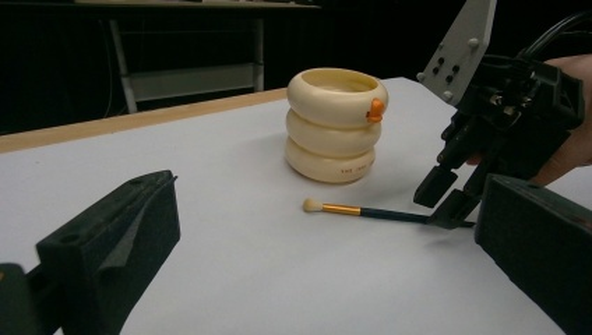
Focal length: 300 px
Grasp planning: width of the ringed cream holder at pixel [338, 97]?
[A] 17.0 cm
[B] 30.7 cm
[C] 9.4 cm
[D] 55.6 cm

C

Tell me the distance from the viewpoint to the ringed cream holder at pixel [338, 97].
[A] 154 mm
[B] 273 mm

B

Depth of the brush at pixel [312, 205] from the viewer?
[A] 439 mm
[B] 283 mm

B

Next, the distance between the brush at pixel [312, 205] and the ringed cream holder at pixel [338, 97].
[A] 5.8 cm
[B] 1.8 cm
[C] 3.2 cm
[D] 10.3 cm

D

